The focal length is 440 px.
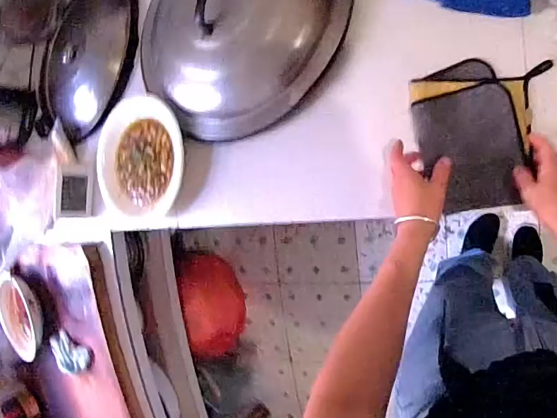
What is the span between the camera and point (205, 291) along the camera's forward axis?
1.453m

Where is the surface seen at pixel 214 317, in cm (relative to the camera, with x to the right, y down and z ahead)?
(-23.8, 35.8, 145.1)

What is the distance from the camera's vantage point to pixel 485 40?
53.0cm

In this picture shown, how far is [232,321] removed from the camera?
4.917 feet

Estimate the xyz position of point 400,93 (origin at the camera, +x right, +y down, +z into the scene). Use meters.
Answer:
(0.169, -0.166, 0.587)

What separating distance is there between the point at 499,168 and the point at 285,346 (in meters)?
1.176

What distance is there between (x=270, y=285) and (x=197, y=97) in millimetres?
951

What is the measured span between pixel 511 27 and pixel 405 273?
383 mm

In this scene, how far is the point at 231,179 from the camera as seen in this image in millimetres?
720

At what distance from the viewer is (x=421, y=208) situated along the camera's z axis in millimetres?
490

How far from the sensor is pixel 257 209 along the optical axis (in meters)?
0.711

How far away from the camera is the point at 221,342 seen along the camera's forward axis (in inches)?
57.20

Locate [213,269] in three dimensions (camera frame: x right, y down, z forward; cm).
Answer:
(-23.7, 20.6, 151.5)

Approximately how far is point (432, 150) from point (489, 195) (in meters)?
0.101

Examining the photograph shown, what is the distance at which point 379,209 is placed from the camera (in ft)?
2.057

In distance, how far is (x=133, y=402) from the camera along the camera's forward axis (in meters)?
0.959
